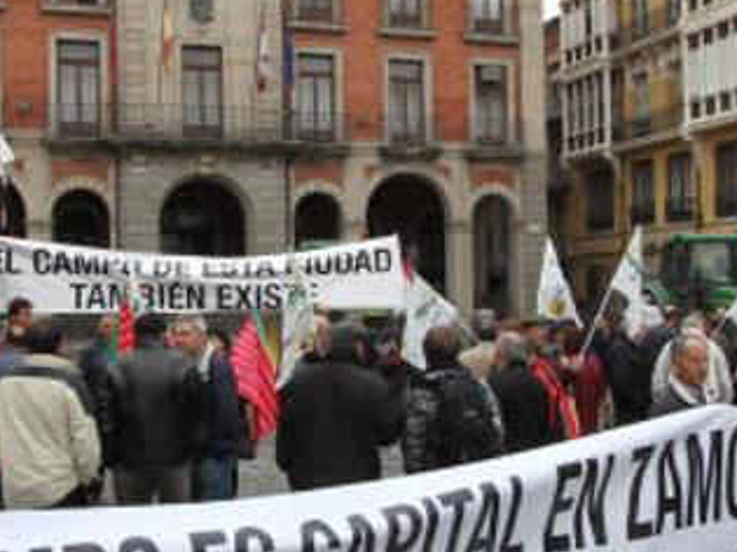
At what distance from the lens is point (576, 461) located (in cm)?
446

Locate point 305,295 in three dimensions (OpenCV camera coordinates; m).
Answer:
(-0.63, 0.20, 11.30)

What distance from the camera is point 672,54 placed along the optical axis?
129 feet

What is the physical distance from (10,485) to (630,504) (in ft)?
10.8

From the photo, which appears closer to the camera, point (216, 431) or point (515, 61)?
point (216, 431)

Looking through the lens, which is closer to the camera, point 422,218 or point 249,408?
point 249,408

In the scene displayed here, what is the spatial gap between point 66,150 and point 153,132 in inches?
102

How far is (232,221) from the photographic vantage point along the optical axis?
3802 cm

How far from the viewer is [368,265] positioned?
11757 millimetres

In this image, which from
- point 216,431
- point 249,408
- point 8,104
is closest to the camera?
point 216,431

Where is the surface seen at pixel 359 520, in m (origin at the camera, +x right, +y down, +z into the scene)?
(-0.03, 0.88, 4.02)

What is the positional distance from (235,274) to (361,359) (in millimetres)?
4824

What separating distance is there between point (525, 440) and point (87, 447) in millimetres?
2539

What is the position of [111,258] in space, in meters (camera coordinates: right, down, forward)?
(-2.54, -0.18, 11.07)

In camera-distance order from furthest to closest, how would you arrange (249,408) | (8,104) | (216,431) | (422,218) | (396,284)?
1. (422,218)
2. (8,104)
3. (396,284)
4. (249,408)
5. (216,431)

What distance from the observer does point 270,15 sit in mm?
35026

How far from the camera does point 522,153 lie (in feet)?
125

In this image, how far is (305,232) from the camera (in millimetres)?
38657

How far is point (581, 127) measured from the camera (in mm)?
45493

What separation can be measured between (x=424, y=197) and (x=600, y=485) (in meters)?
37.1

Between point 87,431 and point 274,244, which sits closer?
point 87,431

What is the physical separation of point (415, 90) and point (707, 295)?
1366 centimetres

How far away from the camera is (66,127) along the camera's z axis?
33.6 metres
